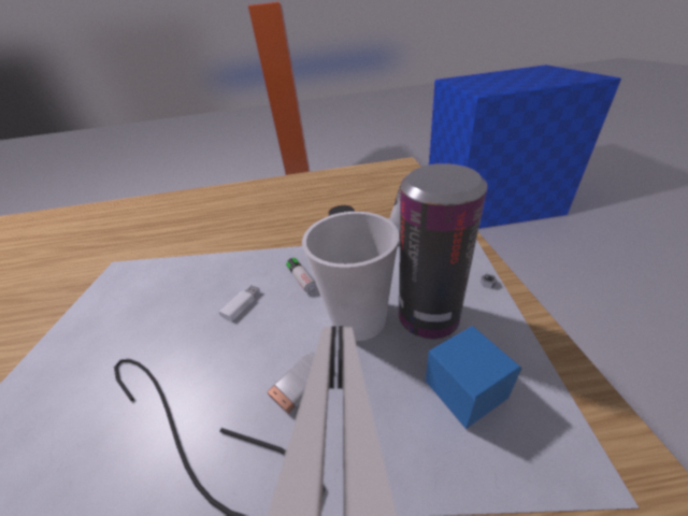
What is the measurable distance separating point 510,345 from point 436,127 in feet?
4.85

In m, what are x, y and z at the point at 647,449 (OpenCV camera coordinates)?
(0.182, 0.115, 0.186)

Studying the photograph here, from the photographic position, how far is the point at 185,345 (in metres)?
0.28

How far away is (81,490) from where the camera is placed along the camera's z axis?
0.20 meters

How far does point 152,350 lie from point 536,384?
317 millimetres

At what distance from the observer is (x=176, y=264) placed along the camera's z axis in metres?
0.38

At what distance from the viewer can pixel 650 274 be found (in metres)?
1.15

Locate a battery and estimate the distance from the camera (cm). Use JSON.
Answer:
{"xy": [301, 275], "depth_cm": 32.1}

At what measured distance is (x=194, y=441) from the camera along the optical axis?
0.21 metres

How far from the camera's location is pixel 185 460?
0.665ft

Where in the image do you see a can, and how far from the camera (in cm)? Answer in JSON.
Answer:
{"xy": [436, 246], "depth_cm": 19.9}

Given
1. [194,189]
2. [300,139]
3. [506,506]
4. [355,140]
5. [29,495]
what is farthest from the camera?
[355,140]

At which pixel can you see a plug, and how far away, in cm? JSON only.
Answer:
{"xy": [291, 384], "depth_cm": 23.1}

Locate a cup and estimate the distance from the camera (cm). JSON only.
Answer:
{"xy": [354, 283], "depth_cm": 21.4}

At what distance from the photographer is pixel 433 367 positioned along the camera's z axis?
0.21m

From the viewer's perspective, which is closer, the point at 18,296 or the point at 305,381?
the point at 305,381

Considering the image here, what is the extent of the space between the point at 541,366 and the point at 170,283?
0.37 m

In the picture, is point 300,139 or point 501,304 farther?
point 300,139

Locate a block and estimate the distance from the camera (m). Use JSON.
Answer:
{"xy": [471, 375], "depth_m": 0.191}

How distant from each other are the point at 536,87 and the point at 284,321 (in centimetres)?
132.6

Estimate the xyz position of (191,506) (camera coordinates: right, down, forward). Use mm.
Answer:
(-91, 148, 185)

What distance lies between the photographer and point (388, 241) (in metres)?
0.24

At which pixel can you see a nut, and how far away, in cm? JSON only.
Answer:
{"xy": [490, 282], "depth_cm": 29.8}
